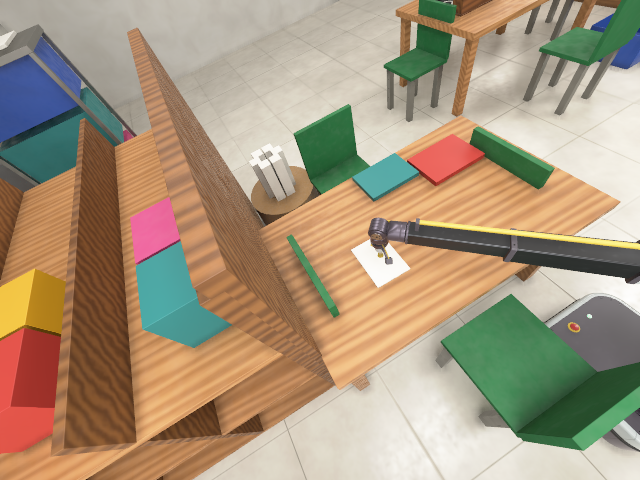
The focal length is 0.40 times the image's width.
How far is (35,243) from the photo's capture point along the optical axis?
4.424 ft

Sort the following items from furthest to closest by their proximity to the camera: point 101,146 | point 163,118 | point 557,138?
point 557,138, point 101,146, point 163,118

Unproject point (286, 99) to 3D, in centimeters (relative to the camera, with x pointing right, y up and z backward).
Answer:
(-43.6, 182.8, -353.2)

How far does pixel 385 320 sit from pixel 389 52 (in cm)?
385.7

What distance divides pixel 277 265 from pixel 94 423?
0.791 m

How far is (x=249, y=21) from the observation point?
4644mm

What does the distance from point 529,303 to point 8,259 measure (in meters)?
2.802

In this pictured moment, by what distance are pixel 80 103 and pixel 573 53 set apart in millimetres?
3730

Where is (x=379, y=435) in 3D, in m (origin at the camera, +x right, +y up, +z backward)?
(0.315, -1.035, -1.437)

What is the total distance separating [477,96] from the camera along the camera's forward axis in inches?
107.93

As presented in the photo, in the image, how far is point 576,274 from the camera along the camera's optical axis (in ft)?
5.417

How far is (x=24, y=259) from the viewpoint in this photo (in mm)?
1298

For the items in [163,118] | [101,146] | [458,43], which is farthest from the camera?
[458,43]

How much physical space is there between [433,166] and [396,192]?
0.230 metres

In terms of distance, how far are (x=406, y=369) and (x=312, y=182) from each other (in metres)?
1.338

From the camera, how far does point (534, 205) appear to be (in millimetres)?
1173

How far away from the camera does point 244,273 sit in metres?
0.541

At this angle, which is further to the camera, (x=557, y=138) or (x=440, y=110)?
(x=440, y=110)

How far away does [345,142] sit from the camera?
1.868 meters

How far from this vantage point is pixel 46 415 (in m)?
0.738

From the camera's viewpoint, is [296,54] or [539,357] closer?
[539,357]

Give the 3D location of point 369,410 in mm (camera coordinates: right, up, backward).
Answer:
(275, -946, -1506)

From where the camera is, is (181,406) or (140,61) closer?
(181,406)
